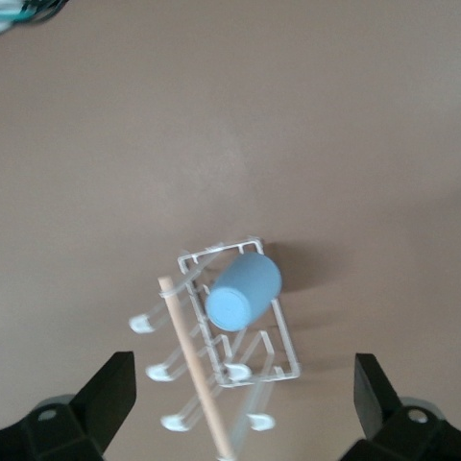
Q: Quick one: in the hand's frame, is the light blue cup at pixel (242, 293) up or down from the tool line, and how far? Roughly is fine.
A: Shift 2 cm down.
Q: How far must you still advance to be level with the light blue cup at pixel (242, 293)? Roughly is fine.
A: 24 cm ahead.
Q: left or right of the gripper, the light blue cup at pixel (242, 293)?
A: From what I can see, left.
